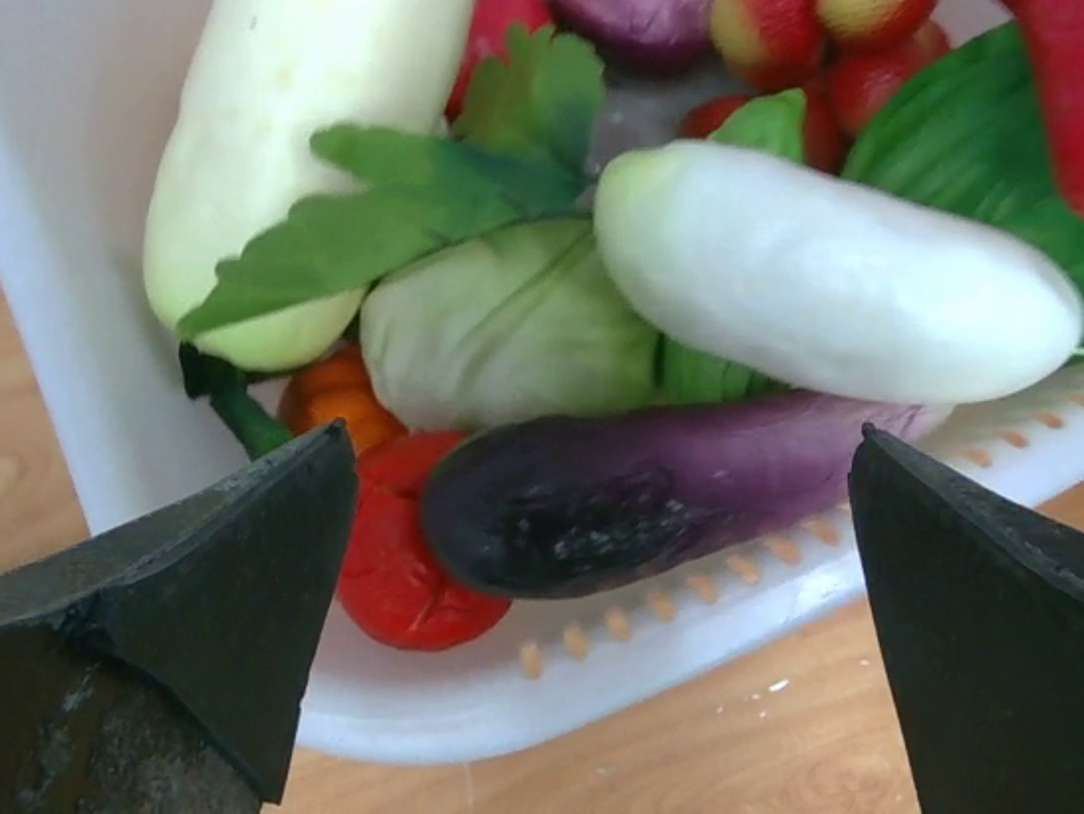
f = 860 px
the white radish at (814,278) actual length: 12.6 centimetres.
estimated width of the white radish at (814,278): 5.2 centimetres.
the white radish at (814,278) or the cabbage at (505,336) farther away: The cabbage.
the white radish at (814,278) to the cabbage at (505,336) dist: 8.8 centimetres.
